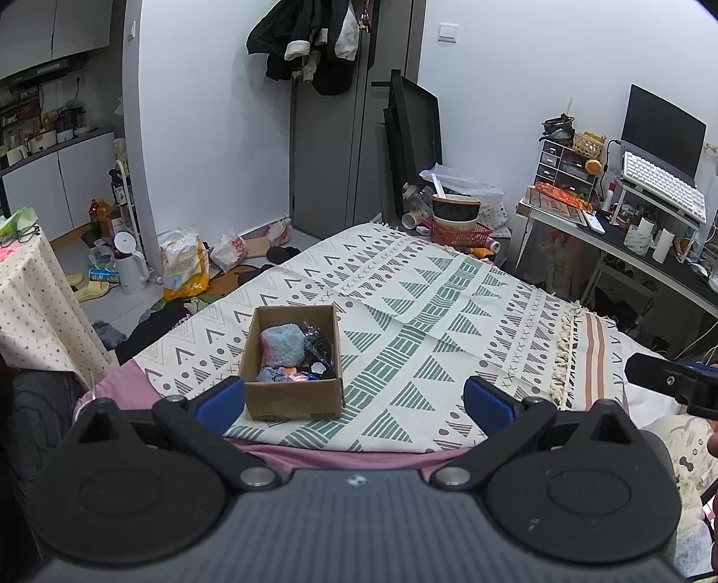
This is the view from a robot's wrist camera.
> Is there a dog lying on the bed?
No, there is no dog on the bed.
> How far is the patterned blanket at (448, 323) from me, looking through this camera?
72.1 cm
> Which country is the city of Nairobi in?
Kenya
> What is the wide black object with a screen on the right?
It is a monitor or laptop screen above the desk.
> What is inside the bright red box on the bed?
The box is brown, not red, and it holds a grey-blue cloth-like item and some dark, shiny packaging.
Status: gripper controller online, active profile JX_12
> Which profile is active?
JX_12
